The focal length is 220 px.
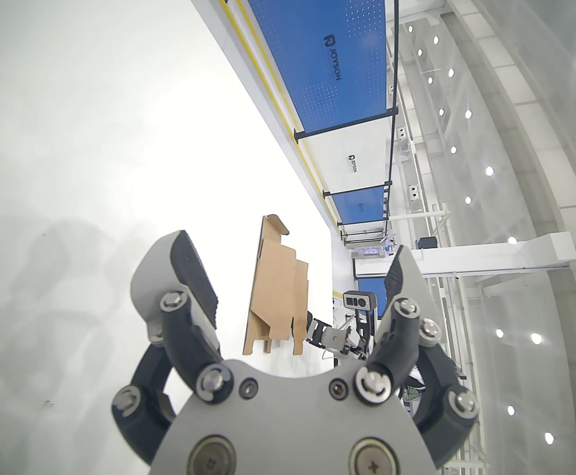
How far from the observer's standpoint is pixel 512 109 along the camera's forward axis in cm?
381.5

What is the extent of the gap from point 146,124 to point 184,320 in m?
0.201

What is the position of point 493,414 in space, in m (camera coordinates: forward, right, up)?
(4.162, 4.389, -3.886)

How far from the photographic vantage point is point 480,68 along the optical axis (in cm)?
441.4

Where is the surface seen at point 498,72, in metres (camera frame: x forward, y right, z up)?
(3.990, 4.292, 3.469)

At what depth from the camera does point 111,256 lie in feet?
0.507

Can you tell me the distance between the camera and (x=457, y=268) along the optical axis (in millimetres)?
4229

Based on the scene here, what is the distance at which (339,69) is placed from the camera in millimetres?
1811

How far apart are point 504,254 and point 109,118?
5.607m

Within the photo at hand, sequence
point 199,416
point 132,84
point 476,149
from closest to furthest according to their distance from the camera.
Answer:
point 199,416 → point 132,84 → point 476,149

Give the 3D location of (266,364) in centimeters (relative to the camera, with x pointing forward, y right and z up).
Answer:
(34.9, -4.5, -20.9)

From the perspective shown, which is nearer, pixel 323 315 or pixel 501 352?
pixel 323 315

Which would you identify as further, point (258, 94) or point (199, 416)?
point (258, 94)

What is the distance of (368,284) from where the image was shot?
5.647 m

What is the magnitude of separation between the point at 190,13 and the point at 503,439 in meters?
7.308

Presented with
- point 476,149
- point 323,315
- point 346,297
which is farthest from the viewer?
point 476,149

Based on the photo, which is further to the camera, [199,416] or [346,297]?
[346,297]

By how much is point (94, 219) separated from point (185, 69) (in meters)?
0.203

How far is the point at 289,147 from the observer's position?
235.1 centimetres

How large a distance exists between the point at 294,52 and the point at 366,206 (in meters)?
2.911

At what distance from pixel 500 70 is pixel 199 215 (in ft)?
22.291

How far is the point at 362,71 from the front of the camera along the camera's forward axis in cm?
181.2

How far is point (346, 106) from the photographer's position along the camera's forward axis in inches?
84.64
